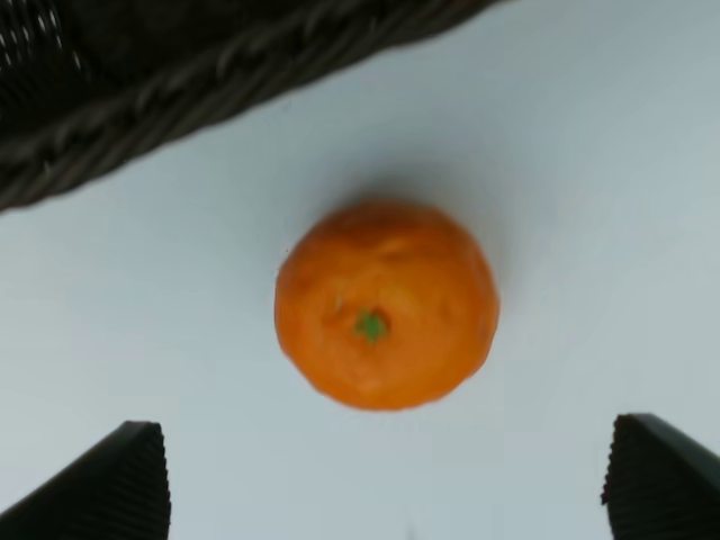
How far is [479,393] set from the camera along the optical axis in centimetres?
26.1

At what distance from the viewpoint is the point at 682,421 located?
0.252 meters

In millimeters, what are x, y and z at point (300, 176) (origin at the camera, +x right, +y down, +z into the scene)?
(-23, -36, 250)

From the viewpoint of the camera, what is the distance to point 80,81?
237 millimetres

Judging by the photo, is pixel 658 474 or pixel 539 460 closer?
pixel 658 474

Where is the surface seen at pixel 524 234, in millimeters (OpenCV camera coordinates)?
(57, -14, 243)

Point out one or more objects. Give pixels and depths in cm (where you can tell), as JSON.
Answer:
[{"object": "orange mandarin", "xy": [385, 304], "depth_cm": 20.3}, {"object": "dark brown basket", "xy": [170, 78]}]

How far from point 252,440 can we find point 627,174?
0.175 m

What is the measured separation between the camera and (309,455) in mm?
278

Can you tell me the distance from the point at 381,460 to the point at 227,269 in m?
0.097

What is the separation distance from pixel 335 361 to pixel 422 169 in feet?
0.256

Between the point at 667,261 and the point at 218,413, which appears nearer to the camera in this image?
the point at 667,261

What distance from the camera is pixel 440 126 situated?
23.8 cm

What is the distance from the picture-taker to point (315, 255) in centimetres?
21.3

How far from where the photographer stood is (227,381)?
0.902 feet

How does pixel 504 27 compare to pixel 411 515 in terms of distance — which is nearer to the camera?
pixel 504 27

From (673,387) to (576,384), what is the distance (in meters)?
0.034

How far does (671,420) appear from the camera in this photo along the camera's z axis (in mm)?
253
